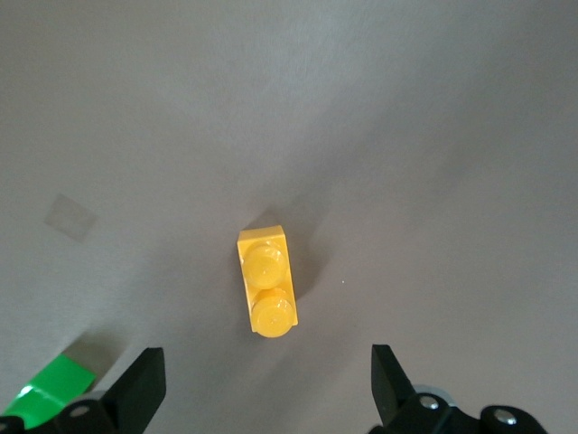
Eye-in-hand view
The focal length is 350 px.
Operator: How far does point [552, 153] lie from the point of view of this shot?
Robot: 27.5 cm.
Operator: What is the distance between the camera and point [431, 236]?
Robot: 27.4 cm.
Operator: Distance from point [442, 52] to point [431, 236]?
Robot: 13.7 cm.
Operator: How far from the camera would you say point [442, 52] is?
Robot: 25.6 cm.
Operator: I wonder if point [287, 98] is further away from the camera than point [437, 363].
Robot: No.
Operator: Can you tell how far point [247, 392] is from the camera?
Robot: 27.5 cm.
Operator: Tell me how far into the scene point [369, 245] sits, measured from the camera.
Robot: 26.9 cm.
